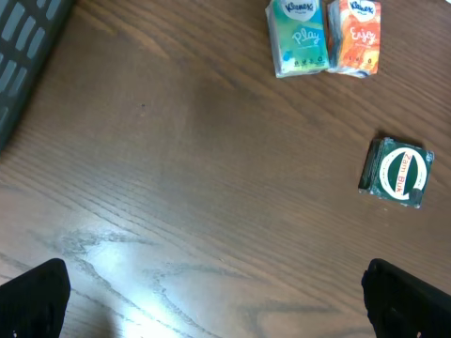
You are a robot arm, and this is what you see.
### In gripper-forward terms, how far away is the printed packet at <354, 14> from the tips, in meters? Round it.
0.27 meters

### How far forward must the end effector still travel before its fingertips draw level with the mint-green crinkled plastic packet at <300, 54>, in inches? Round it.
10 inches

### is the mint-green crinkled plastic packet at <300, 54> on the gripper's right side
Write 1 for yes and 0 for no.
1

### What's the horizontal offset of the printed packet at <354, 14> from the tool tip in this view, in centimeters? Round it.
right 14 centimeters

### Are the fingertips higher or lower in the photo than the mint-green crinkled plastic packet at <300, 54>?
lower

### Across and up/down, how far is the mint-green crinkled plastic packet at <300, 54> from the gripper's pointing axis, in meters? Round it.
right 0.09 meters / up 0.04 meters

